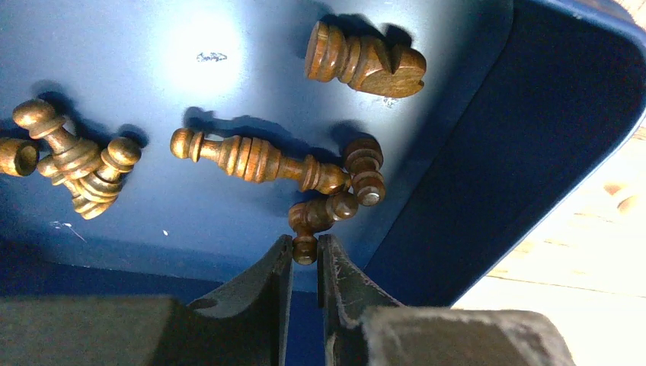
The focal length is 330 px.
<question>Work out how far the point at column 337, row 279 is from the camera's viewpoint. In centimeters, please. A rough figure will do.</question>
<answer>about 9 cm</answer>
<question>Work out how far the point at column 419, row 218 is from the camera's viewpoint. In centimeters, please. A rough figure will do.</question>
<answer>about 14 cm</answer>
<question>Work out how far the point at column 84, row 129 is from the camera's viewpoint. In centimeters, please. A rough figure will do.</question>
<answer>about 12 cm</answer>
